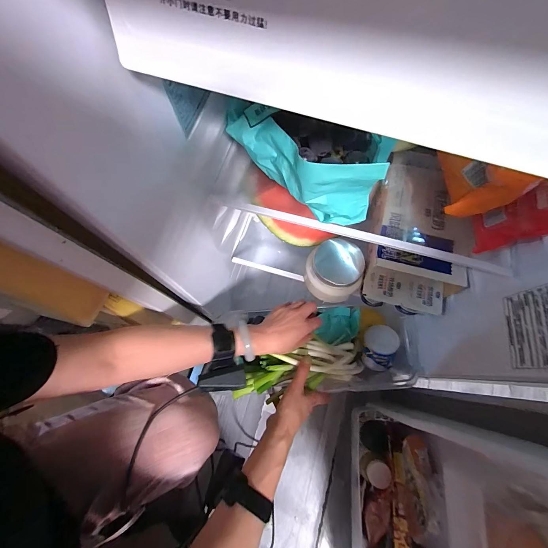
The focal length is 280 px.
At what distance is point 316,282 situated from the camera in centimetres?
45.8

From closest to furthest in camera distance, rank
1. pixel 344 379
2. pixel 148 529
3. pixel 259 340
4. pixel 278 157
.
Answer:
1. pixel 278 157
2. pixel 259 340
3. pixel 344 379
4. pixel 148 529

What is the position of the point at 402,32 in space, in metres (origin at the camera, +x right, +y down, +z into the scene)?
(0.059, -0.112, 0.128)

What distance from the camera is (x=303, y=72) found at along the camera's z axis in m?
0.151

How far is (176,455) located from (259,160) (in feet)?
1.308

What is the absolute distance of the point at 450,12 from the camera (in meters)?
0.118

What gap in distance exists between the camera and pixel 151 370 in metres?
0.374

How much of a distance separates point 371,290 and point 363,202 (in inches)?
7.51

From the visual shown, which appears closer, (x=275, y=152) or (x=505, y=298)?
(x=275, y=152)

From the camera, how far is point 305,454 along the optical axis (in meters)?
0.673

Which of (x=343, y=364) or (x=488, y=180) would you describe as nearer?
(x=488, y=180)

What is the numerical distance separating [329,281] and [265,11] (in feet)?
1.142

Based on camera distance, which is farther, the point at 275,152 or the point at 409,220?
the point at 409,220

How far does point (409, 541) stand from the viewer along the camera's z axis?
42.6 cm

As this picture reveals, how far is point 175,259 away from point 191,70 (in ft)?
0.730

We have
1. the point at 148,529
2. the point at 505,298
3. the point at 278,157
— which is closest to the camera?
the point at 278,157

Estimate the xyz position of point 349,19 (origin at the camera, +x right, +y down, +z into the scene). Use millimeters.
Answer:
(36, -121, 131)

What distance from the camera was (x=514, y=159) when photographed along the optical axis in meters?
0.148

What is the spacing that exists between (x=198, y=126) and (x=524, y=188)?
0.342m

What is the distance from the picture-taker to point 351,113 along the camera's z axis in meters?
0.157

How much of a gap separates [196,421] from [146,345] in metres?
0.135

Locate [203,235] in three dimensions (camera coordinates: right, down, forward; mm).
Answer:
(-102, -55, 397)

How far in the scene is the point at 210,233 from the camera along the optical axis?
416 millimetres
